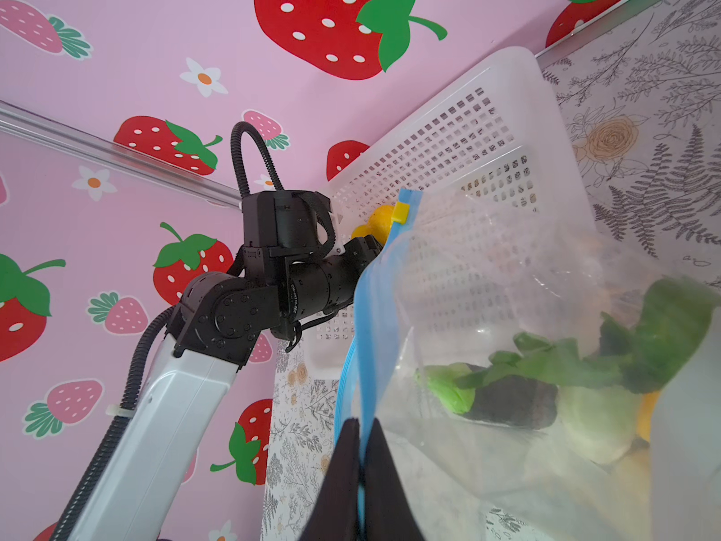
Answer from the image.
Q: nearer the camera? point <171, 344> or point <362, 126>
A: The closer one is point <171, 344>.
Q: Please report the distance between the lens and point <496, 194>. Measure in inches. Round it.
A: The depth is 14 in.
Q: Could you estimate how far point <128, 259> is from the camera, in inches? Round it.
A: 23 in or so.
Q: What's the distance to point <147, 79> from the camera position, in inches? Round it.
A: It's about 18 in away.
